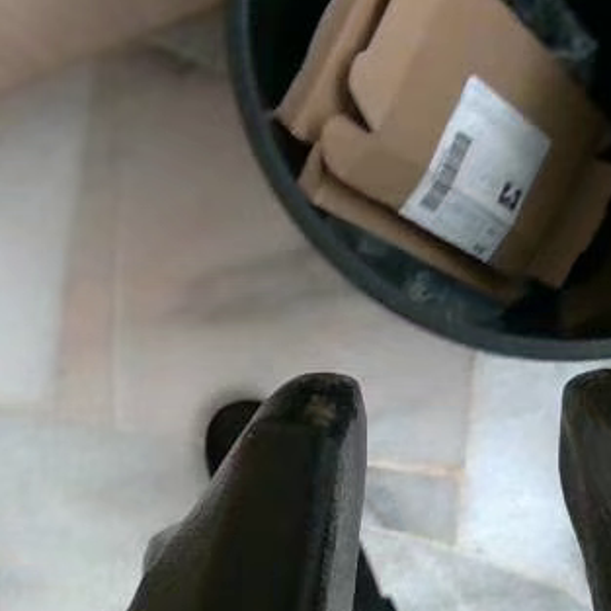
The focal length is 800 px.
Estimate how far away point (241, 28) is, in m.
0.320
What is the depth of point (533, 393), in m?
0.623
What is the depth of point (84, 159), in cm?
60.3
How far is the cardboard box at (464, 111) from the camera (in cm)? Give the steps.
True span: about 15.1 cm
Edge pixels: (396, 243), (514, 17)
Apparent span = sqrt((514 - 396)^2 + (243 - 17)^2) = 255 px
Depth = focal length * true span / apparent span = 800 * 15.1 / 255 = 47.4 cm
